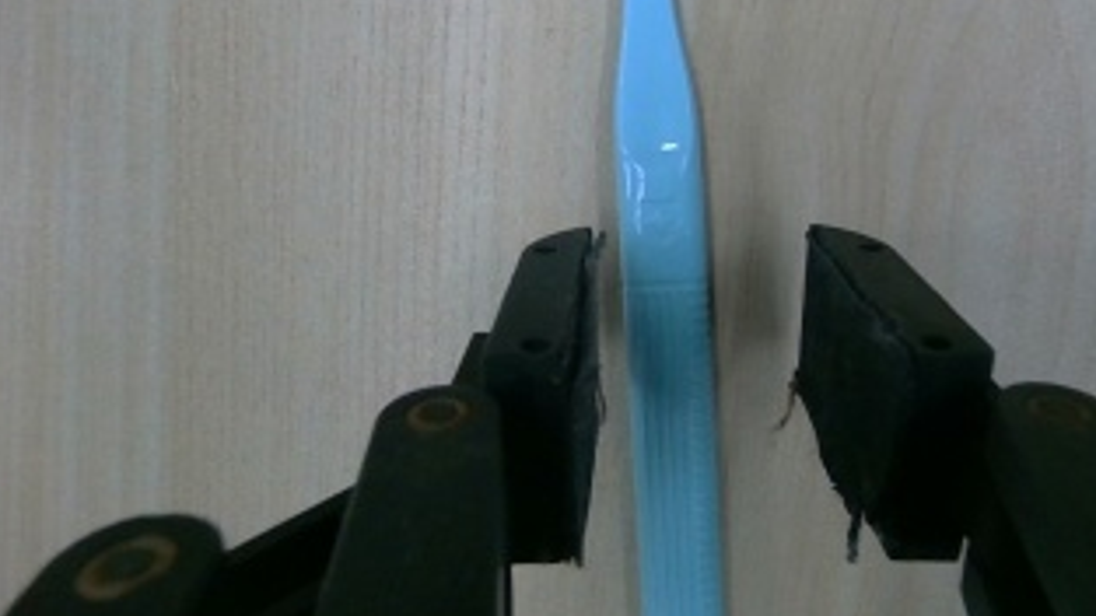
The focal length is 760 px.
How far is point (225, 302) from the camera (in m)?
0.122
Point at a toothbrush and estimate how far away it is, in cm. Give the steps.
Position in the image: (660, 138)
Endpoints: (620, 236), (703, 232)
Apparent size = sqrt((703 - 620)**2 + (236 - 232)**2) = 83 px
True size ~ 1.3 cm
Distance = focal length * true size / apparent size = 760 * 1.3 / 83 = 11.9 cm
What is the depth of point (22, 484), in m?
0.126
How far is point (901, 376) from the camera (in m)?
0.071
